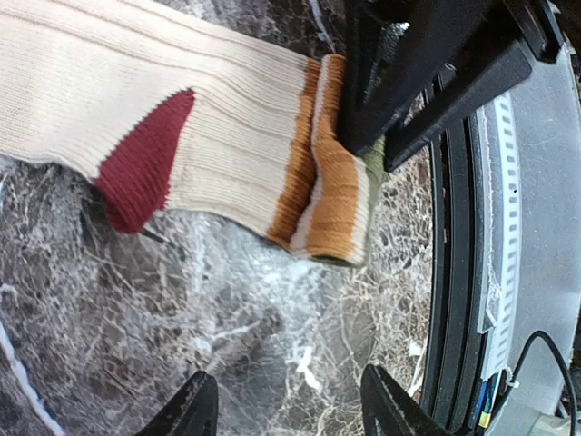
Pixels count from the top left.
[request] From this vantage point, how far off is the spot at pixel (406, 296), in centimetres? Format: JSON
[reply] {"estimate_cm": 15.2}
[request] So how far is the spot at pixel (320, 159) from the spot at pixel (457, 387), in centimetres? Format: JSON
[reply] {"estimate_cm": 20.6}
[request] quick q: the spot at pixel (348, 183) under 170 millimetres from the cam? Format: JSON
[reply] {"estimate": true}
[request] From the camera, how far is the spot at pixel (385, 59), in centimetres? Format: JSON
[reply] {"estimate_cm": 11.6}
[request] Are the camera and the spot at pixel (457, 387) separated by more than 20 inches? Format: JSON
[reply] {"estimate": false}
